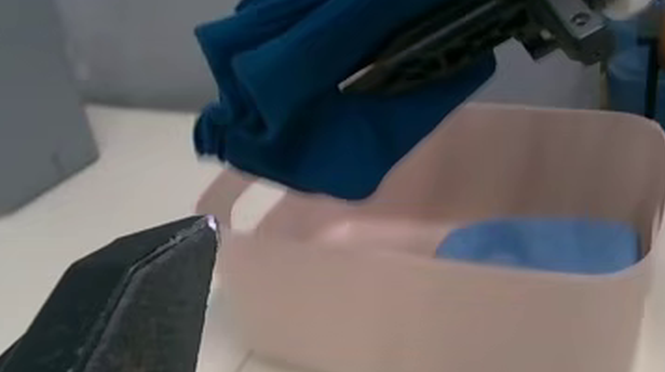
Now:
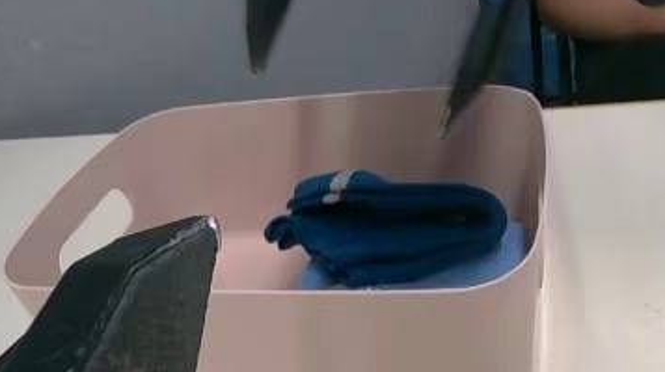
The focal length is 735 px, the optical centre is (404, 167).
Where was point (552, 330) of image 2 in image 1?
[652, 337]
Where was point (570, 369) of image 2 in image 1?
out of view
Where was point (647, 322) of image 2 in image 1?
out of view
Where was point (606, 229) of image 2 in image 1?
out of view
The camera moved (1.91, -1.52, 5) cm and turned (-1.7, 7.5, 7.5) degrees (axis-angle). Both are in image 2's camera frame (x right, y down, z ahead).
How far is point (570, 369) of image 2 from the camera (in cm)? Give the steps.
In image 1: out of view, so can't triangulate
Depth ≈ 34.5 cm
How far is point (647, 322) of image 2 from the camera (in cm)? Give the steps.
In image 1: out of view, so can't triangulate
Depth ≈ 35.9 cm
